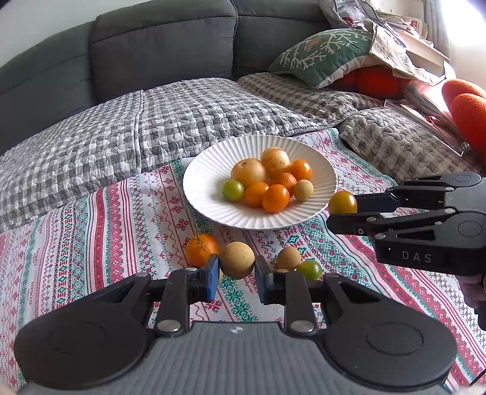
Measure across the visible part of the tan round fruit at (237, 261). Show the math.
Physical size ~ 2.5 cm
Endpoints: (234, 241), (240, 279)
Size in pixels = sqrt((240 - 234)**2 + (279 - 241)**2) = 38 px
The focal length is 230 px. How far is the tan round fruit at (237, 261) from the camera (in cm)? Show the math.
Distance from the camera = focal length * physical size / size in pixels = 230 * 2.5 / 38 = 15.1 cm
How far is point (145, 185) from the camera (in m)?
0.34
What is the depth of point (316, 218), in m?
0.27
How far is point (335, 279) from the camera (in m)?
0.09
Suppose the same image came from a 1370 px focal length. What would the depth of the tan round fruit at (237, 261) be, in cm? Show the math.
Distance from the camera = focal length * physical size / size in pixels = 1370 * 2.5 / 38 = 90.1 cm
